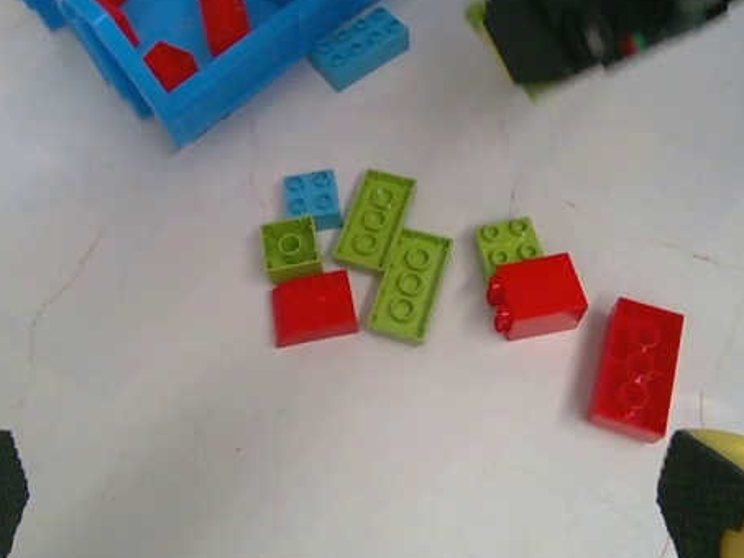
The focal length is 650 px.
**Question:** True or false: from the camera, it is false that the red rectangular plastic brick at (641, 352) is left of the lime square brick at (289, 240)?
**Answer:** true

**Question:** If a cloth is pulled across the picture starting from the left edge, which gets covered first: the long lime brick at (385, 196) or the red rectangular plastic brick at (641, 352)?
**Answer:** the long lime brick

